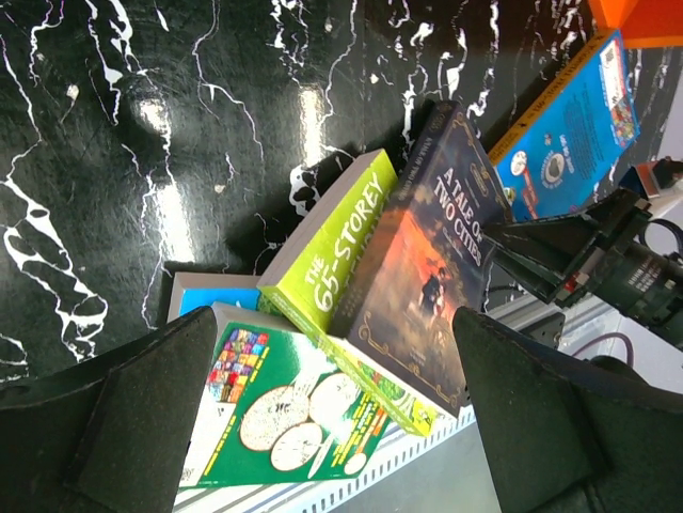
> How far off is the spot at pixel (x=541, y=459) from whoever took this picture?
87 mm
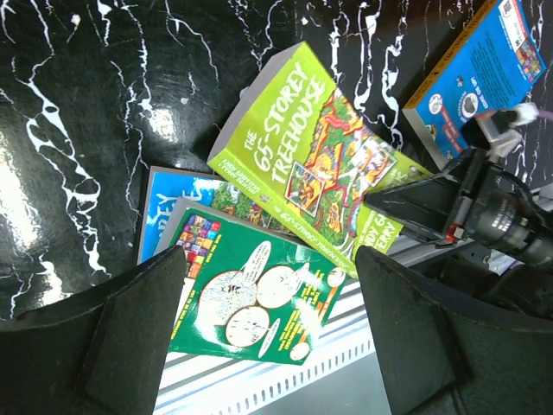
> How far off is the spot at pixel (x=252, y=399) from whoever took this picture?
407 mm
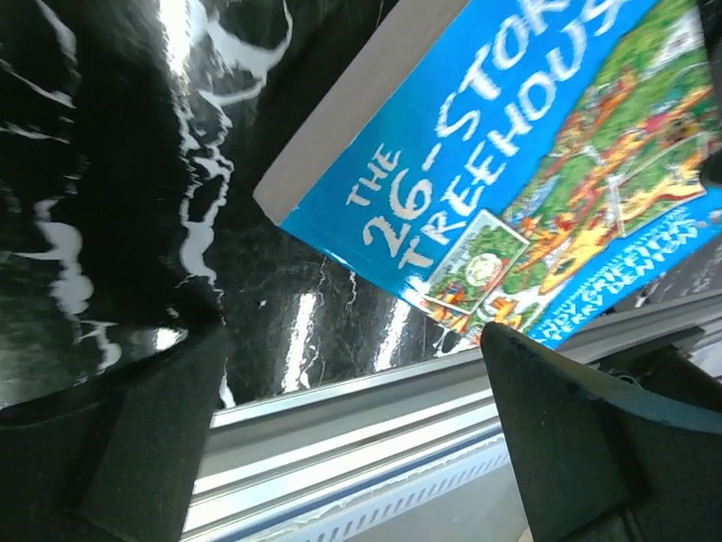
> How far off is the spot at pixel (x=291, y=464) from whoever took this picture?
225 mm
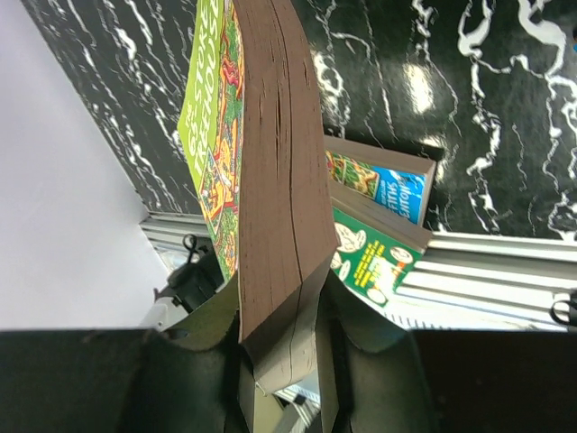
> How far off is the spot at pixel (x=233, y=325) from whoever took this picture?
81 mm
